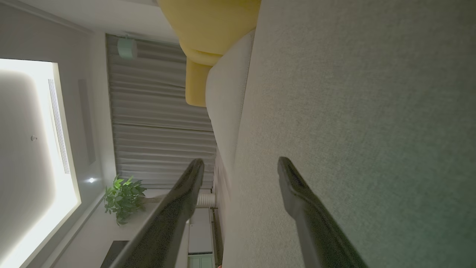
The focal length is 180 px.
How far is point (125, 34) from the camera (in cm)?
288.6
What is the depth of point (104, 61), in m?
3.12
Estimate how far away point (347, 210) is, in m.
0.13
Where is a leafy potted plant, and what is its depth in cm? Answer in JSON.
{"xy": [122, 197], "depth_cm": 317.6}
